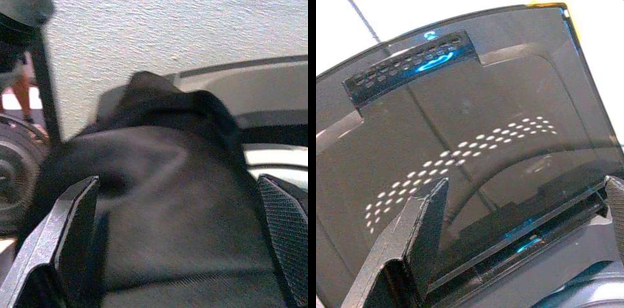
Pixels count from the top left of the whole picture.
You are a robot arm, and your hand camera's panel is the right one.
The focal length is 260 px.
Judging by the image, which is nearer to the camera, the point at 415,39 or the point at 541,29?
the point at 415,39

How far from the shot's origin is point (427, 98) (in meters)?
0.29

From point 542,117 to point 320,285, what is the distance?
325 mm

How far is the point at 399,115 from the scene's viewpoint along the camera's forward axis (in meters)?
0.29

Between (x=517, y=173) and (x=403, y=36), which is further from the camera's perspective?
(x=517, y=173)

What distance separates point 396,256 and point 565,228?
1.043 ft

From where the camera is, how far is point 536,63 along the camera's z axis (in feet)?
1.04

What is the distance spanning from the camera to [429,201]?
86 mm

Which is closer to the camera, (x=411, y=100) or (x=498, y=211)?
(x=411, y=100)

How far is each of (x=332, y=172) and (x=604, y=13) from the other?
55.5 cm

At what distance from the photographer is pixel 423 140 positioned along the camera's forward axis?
0.30 meters

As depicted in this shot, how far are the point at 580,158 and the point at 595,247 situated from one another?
12.4 centimetres

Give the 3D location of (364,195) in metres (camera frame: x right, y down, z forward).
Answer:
(-0.118, 0.046, 0.298)

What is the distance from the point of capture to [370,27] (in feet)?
1.38

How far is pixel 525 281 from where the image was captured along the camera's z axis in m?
0.33

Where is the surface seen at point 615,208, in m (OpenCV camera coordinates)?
(0.055, 0.021, 0.093)

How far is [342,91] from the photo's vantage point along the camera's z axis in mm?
273
